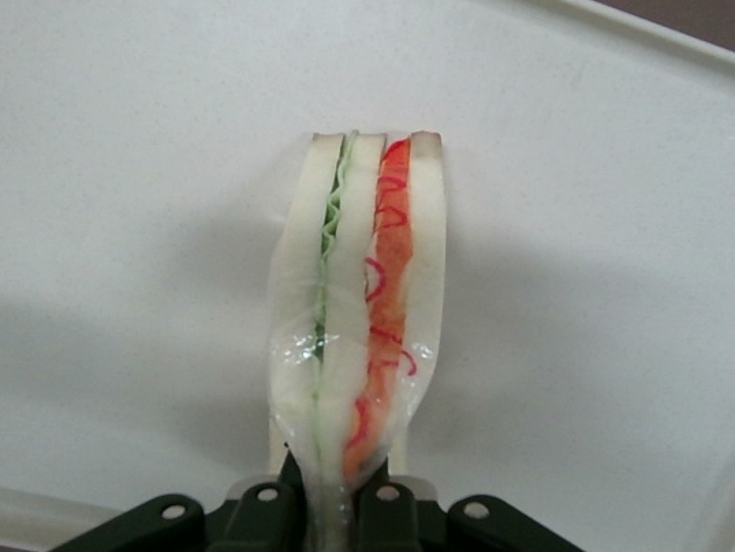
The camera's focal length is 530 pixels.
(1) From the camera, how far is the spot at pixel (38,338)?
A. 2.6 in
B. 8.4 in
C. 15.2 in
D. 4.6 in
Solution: B
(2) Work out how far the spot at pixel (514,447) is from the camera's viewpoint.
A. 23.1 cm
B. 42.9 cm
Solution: A
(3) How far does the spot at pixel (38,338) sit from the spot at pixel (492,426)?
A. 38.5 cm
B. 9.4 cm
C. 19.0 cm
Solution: C
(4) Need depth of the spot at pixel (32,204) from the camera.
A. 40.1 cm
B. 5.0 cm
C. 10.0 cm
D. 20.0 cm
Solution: D
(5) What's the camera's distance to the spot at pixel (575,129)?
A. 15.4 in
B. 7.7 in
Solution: B
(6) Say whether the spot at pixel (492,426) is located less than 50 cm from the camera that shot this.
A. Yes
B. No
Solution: A
